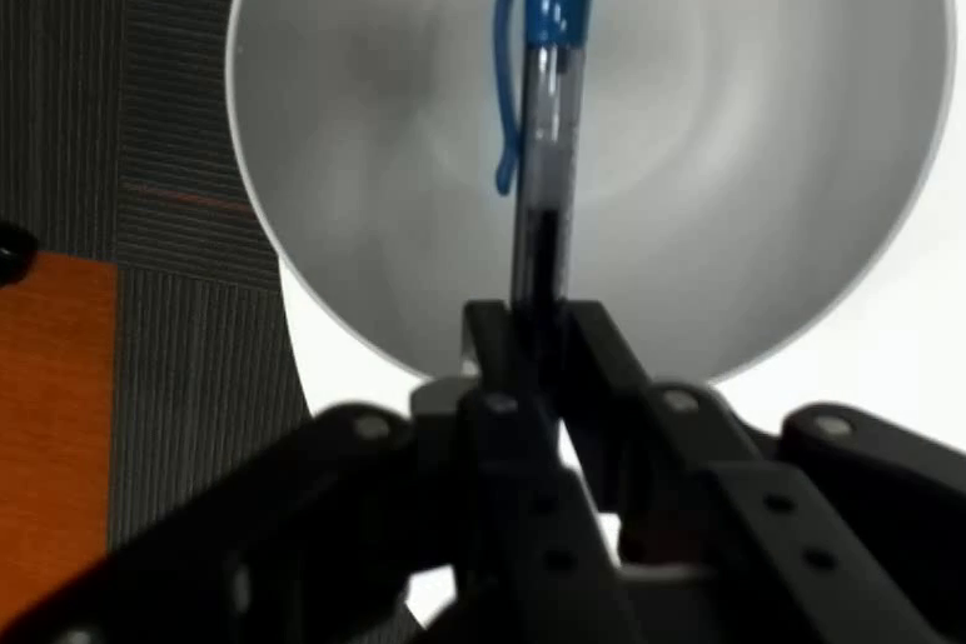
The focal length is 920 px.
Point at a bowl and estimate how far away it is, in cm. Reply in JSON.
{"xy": [758, 73], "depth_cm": 26.4}
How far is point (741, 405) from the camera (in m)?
0.314
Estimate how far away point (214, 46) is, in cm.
101.7
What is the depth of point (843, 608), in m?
0.080
